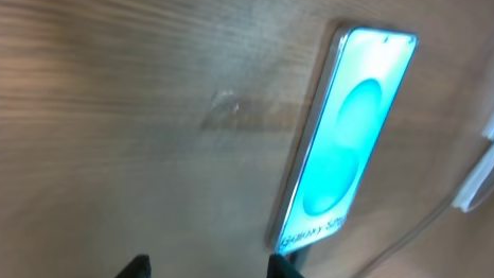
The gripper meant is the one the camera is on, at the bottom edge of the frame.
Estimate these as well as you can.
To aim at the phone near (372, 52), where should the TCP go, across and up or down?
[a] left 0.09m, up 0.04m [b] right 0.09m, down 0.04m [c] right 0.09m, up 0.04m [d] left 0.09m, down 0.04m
[c]
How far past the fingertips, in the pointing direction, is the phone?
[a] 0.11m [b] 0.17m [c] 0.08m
[a]
